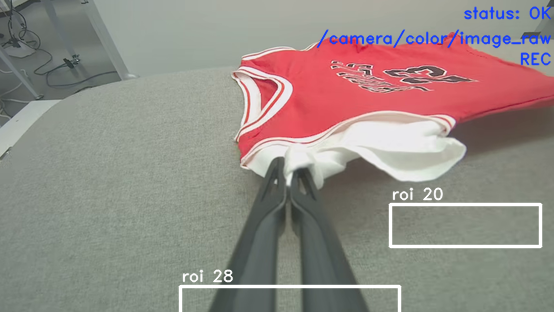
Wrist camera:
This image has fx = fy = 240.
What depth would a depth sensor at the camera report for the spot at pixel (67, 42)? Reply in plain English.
The distance from the camera to the spot at pixel (67, 42) is 123.2cm.
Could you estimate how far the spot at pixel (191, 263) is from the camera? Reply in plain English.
The depth of the spot at pixel (191, 263) is 18.9cm.
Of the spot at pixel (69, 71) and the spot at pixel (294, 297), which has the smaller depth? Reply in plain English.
Between the spot at pixel (69, 71) and the spot at pixel (294, 297), the lens is nearest to the spot at pixel (294, 297).
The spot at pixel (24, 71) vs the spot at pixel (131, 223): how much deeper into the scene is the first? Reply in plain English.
With the spot at pixel (131, 223) set to zero depth, the spot at pixel (24, 71) sits at 101.1cm.
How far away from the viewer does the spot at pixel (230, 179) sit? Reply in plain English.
As far as I can tell, the spot at pixel (230, 179) is 23.6cm from the camera.
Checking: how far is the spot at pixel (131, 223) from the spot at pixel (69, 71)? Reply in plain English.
Going straight from the spot at pixel (131, 223) to the spot at pixel (69, 71) covers 145.8cm.
